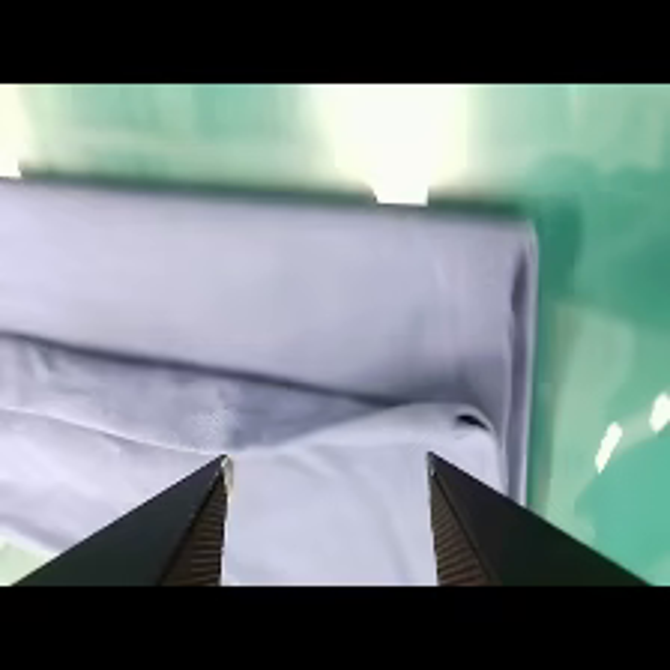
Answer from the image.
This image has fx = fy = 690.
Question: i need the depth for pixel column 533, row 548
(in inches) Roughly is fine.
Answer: 5 inches

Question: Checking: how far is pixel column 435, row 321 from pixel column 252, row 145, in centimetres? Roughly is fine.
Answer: 9 centimetres

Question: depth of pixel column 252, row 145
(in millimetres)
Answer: 249 millimetres

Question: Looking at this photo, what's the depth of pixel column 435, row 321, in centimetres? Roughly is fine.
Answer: 25 centimetres

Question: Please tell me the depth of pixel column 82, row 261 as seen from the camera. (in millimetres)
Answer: 307 millimetres

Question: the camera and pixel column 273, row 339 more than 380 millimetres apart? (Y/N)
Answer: N

